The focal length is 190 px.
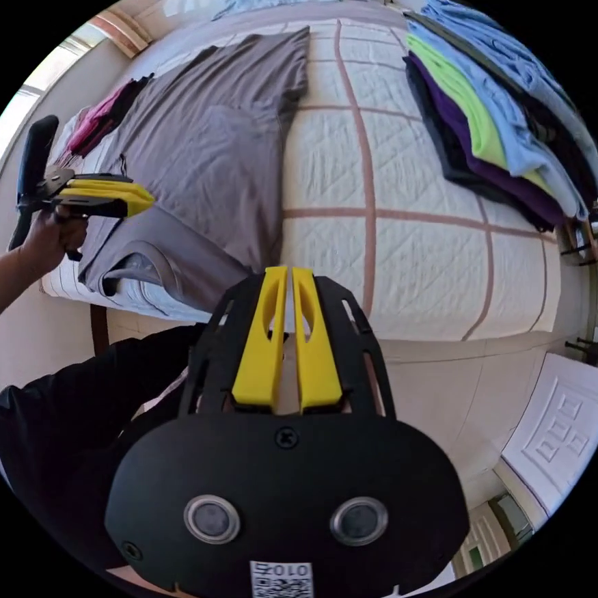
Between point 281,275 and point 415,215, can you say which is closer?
point 281,275

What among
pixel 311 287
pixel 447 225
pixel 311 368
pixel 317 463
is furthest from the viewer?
pixel 447 225

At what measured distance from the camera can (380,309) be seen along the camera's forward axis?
22.2 cm

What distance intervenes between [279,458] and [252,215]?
0.767ft

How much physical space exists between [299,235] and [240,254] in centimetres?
7.5

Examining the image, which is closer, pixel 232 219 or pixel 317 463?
pixel 317 463

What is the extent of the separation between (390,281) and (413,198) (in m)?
0.11

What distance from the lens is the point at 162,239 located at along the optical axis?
0.24 m

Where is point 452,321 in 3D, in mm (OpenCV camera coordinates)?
(208, 31, 210)

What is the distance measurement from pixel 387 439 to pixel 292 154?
0.29m

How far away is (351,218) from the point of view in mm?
211

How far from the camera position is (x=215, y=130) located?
0.22 m

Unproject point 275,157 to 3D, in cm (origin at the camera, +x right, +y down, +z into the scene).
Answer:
(-2.9, -18.5, 20.9)

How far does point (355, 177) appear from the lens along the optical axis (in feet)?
0.67

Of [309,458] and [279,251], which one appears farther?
[279,251]

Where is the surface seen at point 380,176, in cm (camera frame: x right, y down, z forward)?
(10.4, -15.3, 20.1)

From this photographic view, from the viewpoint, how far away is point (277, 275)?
113 millimetres

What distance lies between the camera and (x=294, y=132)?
0.21 meters

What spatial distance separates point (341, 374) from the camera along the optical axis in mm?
67

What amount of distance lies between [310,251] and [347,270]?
0.159 ft

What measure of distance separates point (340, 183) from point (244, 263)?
15.5 centimetres

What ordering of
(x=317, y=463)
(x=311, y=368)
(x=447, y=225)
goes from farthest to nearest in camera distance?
(x=447, y=225), (x=311, y=368), (x=317, y=463)

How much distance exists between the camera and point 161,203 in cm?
23.5
